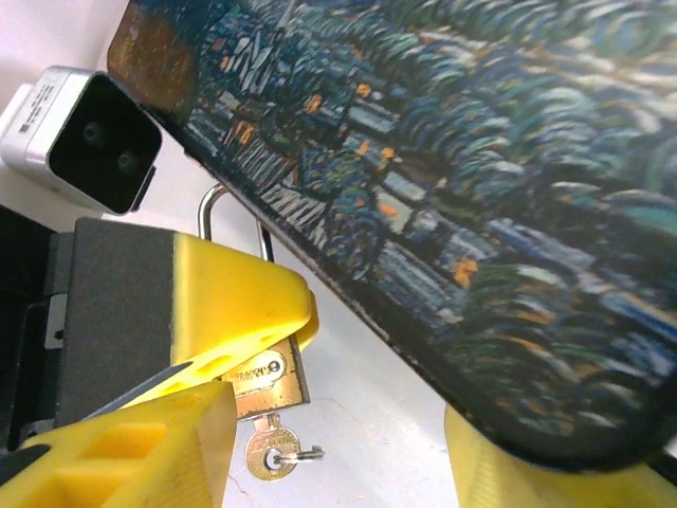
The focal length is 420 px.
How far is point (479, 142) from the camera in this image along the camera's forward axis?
0.206 ft

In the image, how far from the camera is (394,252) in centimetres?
7.1

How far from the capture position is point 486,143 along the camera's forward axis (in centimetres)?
6.2

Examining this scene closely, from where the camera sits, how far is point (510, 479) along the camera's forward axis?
62 millimetres

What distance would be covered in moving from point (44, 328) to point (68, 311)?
0.019 m

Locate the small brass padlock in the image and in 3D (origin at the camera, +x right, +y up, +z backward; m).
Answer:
(270,379), at (-0.018, -0.035, -0.113)

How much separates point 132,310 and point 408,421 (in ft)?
0.351

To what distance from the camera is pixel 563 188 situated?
0.054 meters

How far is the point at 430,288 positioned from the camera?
65 millimetres

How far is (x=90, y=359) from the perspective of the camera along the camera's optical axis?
0.328 feet

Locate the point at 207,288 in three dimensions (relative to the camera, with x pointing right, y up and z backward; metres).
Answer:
(-0.032, -0.009, -0.103)

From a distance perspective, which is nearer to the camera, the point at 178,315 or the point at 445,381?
the point at 445,381

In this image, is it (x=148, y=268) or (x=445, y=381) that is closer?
(x=445, y=381)

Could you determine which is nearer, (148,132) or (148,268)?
(148,268)

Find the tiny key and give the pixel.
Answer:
(272, 450)

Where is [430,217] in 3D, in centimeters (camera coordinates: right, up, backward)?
(1.5, 0.6, -6.7)

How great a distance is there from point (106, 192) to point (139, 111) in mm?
35

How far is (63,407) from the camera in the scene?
9.7cm

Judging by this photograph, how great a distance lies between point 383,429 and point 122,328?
0.107 m
